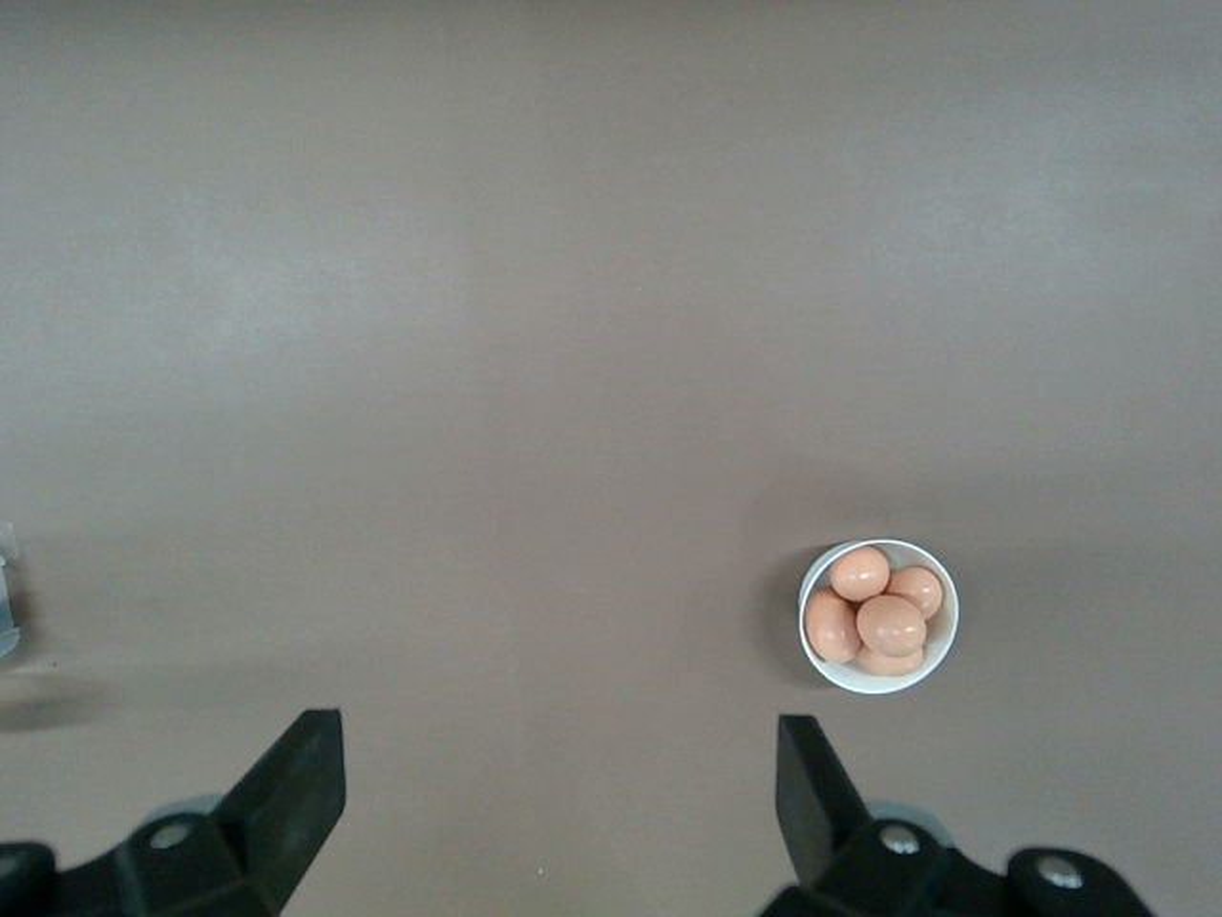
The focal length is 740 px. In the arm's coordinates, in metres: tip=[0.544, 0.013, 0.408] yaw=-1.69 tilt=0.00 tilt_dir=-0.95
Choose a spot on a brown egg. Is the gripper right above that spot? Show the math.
Brown egg: at (833, 635)
Where the gripper would land: (594, 479)
Offset right in the picture ≈ 0.172 m
Offset up in the picture ≈ -0.110 m
Picture right, in the arm's axes = (cos(yaw), sin(yaw)) = (cos(-1.69), sin(-1.69)) = (-0.119, -0.993)
Picture up, in the arm's axes = (-sin(yaw), cos(yaw)) = (0.993, -0.119)
Move = offset right * picture right + offset up * picture up = 0.172 * (-0.119, -0.993) + (-0.110) * (0.993, -0.119) = (-0.130, -0.158) m
New position = tip + move = (0.544, 0.013) + (-0.130, -0.158) = (0.414, -0.145) m
Length of the move = sqrt((-0.130)^2 + (-0.158)^2) = 0.205 m
Lined up (within 0.02 m)? 0.205 >= 0.02, so no
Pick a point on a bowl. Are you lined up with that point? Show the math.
Bowl: at (850, 677)
Where the gripper would land: (594, 479)
Offset right in the picture ≈ 0.189 m
Offset up in the picture ≈ -0.146 m
Picture right, in the arm's axes = (cos(yaw), sin(yaw)) = (cos(-1.69), sin(-1.69)) = (-0.119, -0.993)
Picture up, in the arm's axes = (-sin(yaw), cos(yaw)) = (0.993, -0.119)
Move = offset right * picture right + offset up * picture up = 0.189 * (-0.119, -0.993) + (-0.146) * (0.993, -0.119) = (-0.167, -0.170) m
New position = tip + move = (0.544, 0.013) + (-0.167, -0.170) = (0.377, -0.157) m
Length of the move = sqrt((-0.167)^2 + (-0.170)^2) = 0.238 m
Lined up (within 0.02 m)? 0.238 >= 0.02, so no
